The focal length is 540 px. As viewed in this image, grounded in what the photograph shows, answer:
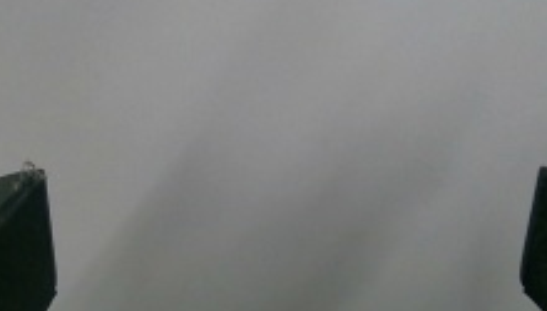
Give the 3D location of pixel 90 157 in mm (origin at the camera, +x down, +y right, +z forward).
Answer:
(1, -46, 133)

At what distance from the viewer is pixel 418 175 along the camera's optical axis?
0.131 m

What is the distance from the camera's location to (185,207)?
0.432 feet

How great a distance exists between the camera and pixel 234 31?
0.447ft

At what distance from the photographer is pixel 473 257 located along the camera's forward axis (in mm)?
129

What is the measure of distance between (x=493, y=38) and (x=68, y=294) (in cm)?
12.1

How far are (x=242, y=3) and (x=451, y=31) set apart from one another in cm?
5.2

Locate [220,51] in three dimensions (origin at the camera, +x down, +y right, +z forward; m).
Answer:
(-0.026, -0.014, 0.136)

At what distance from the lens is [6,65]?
13.7cm

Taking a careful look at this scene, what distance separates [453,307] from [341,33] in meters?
0.070

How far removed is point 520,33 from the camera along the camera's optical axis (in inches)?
5.32

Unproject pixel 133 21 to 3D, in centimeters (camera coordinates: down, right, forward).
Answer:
(-3.5, -3.6, 13.7)

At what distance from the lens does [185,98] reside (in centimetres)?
13.5

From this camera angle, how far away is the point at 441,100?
13.3 centimetres

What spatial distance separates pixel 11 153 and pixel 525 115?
127mm

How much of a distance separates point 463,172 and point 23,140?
0.359 ft

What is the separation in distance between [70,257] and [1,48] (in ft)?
0.192

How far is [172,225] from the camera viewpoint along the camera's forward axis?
131 millimetres
